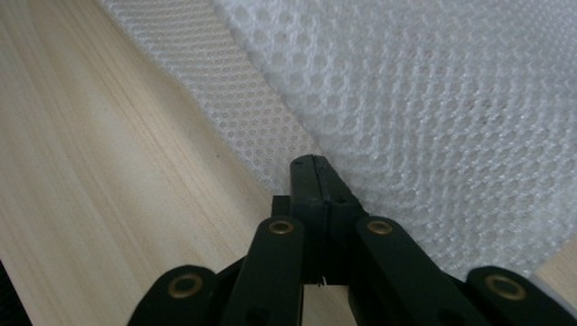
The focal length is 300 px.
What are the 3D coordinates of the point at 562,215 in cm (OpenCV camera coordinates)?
(8.2, 1.6, 8.8)

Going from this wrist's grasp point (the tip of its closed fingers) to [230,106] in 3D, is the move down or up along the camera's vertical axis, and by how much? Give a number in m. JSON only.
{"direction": "up", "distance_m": 0.027}

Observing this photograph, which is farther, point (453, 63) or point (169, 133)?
point (169, 133)

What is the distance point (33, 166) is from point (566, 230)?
199 mm

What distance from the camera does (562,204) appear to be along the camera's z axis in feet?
0.290

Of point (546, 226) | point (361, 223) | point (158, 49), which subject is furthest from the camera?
point (158, 49)

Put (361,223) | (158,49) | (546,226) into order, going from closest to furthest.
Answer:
(361,223) → (546,226) → (158,49)

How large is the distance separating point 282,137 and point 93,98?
92 millimetres

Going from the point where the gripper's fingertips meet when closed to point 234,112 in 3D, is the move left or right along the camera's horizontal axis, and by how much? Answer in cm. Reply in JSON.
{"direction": "left", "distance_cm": 2.8}

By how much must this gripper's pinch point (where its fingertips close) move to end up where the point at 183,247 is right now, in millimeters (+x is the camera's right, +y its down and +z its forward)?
(-50, 27, 3)

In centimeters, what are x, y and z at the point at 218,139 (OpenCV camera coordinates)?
(-2.8, -1.0, 12.0)

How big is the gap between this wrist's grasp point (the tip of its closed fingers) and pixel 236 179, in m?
0.030

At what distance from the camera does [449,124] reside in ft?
0.308

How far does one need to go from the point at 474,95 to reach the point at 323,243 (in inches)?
2.71

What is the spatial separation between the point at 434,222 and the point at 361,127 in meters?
0.038

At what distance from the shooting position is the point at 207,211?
11.7cm

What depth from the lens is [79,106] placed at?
13.1 cm

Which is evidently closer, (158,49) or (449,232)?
(449,232)

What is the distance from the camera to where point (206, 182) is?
0.391 ft

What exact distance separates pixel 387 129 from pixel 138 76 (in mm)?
109

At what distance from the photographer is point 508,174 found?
0.090 m

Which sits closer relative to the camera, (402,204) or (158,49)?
(402,204)

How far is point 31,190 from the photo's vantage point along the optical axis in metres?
0.126

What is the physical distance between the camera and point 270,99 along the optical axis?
10.5cm

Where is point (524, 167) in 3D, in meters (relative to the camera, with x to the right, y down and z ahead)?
(0.072, 0.002, 0.090)

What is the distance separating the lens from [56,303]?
11.7 cm

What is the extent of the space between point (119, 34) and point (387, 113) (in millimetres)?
125
